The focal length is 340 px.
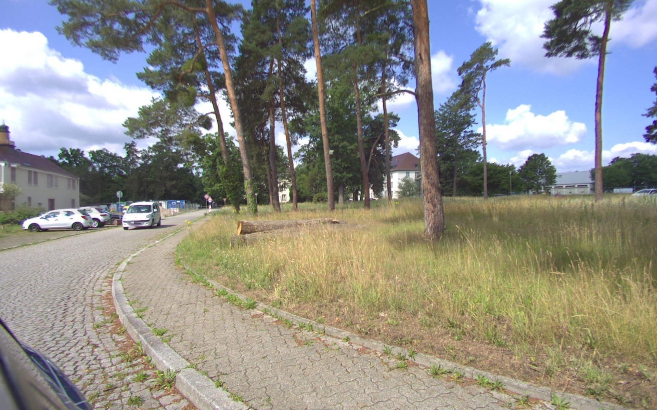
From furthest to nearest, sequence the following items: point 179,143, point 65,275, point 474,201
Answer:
point 179,143
point 474,201
point 65,275

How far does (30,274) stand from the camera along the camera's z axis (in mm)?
8047

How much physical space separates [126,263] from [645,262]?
10.2 meters

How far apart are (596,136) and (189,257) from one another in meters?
30.3

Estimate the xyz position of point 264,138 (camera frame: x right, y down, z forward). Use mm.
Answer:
(-6500, -7033, 37820)

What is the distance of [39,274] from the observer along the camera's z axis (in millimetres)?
8056

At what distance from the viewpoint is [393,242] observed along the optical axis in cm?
738

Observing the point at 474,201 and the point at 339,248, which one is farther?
the point at 474,201

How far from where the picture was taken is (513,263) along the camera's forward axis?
4.86 metres

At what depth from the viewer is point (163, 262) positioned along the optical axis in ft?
28.8

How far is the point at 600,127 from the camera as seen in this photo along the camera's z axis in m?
25.5

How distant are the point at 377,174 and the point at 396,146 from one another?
7.10 m

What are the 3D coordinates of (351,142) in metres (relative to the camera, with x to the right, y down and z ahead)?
(5.18, -11.18, 63.52)

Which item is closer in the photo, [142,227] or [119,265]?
[119,265]

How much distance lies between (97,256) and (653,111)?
40028mm

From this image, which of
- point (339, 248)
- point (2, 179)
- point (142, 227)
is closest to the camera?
point (339, 248)

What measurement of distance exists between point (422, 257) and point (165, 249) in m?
9.20

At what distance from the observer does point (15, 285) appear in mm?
6938

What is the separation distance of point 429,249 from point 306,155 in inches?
2573

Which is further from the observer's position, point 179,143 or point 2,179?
point 2,179

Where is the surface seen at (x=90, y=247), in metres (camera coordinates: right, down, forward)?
(-9.38, 1.70, 13.74)

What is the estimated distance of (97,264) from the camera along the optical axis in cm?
930

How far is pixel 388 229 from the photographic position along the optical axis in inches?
379
